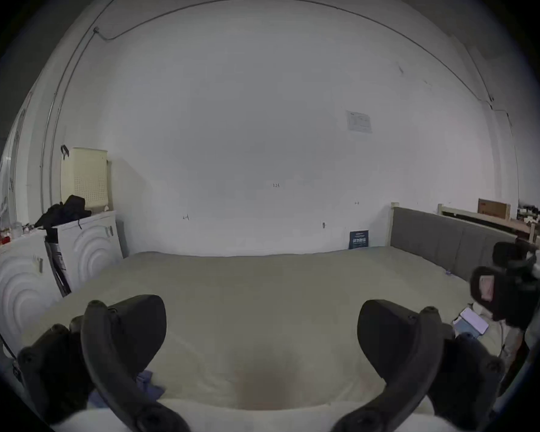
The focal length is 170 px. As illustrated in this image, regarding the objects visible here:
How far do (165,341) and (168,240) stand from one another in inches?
35.77

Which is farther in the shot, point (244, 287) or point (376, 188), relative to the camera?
point (376, 188)

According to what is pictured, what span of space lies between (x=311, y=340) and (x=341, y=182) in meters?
1.032

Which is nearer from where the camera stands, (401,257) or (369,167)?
(401,257)

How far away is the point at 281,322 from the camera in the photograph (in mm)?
496

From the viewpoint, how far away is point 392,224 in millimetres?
1141

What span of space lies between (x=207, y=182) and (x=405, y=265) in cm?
134.4

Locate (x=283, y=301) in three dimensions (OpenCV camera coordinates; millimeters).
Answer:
(54, 332, 613)

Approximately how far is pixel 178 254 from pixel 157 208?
0.383 meters

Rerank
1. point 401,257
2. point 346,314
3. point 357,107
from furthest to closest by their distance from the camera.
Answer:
point 357,107
point 401,257
point 346,314

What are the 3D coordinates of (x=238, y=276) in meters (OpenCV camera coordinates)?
(-0.156, 0.305, 0.823)

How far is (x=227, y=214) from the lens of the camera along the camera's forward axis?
1.129 meters

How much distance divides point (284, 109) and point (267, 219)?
2.577 feet

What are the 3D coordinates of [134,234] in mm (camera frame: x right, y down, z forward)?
(-1098, 150, 1101)

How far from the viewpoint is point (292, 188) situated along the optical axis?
3.725ft

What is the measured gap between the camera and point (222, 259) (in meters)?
1.035

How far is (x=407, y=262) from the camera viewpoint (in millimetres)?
796

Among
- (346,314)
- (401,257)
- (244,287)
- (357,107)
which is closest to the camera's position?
(346,314)

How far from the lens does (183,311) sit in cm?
51.3

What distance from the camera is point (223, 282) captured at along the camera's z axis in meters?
0.751

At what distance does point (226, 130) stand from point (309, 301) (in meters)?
1.107

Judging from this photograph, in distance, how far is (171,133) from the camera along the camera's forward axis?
1.019m
